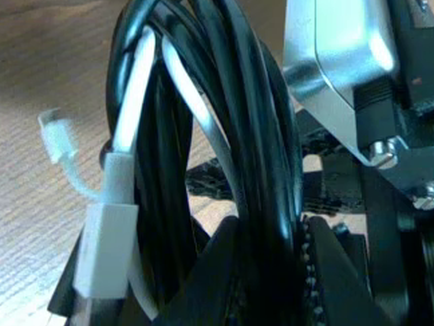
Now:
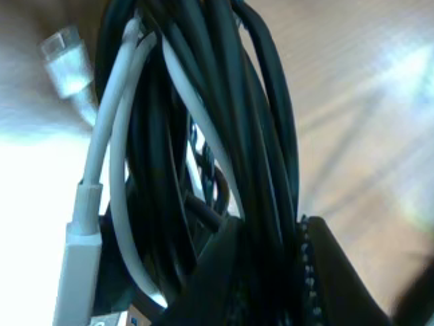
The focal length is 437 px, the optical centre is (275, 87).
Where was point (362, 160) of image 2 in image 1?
hidden
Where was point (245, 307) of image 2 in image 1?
on the gripper
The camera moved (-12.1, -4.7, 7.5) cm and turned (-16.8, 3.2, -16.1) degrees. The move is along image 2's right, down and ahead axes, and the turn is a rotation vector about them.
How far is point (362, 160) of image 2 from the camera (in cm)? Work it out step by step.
Match in image 1: hidden, so can't triangulate
Estimated depth ≈ 30.4 cm
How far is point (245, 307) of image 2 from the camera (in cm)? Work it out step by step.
Match in image 1: it moves with the camera, so can't triangulate
Estimated depth ≈ 6.2 cm
